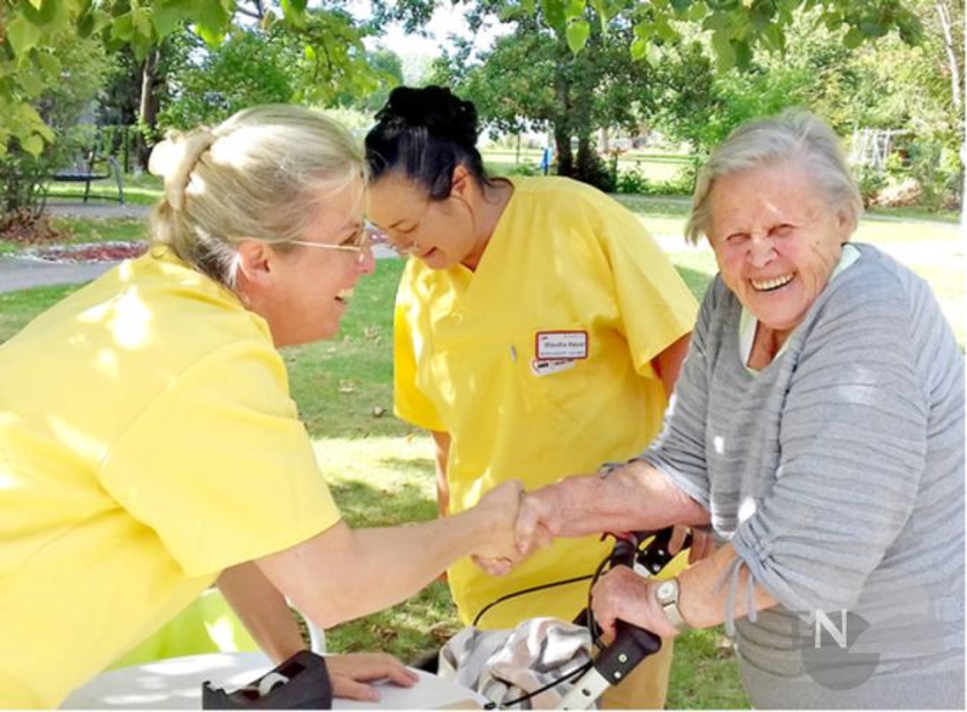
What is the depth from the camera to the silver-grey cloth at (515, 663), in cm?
230.9
